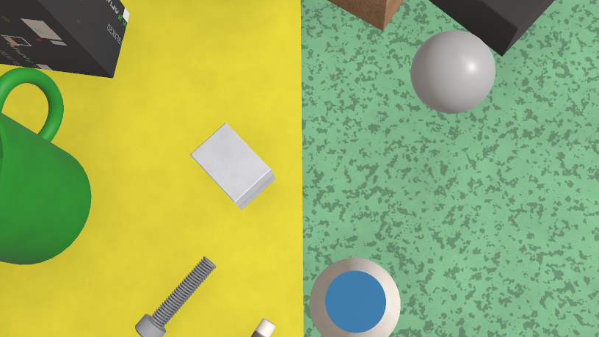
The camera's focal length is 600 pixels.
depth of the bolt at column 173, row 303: 0.40m
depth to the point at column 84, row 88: 0.46m
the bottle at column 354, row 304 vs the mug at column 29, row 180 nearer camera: the bottle
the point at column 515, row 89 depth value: 0.43m
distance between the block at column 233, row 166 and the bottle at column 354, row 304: 0.15m
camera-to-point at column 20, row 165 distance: 0.34m
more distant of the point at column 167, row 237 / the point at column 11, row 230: the point at column 167, row 237
